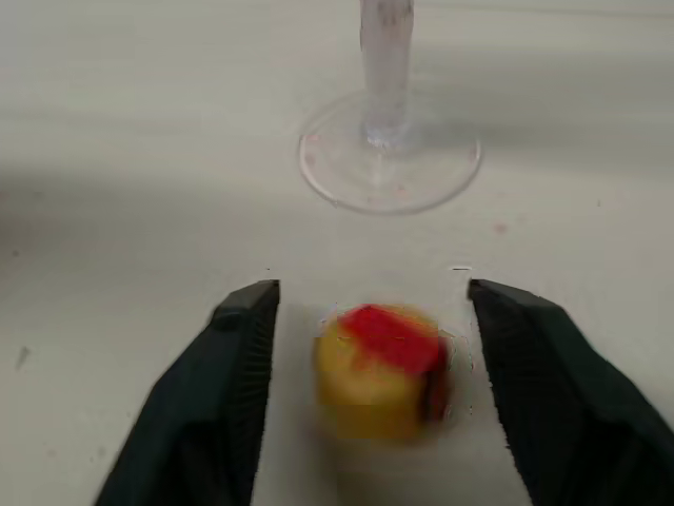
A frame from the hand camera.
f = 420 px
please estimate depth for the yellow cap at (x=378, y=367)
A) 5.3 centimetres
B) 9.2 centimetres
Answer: B
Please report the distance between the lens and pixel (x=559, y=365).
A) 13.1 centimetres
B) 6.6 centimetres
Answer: B
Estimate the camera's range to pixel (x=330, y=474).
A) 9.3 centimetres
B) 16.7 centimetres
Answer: A
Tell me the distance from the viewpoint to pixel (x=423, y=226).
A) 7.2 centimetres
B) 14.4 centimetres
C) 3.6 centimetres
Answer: B
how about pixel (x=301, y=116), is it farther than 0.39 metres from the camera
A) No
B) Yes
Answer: A
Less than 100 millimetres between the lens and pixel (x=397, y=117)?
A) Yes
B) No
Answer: B
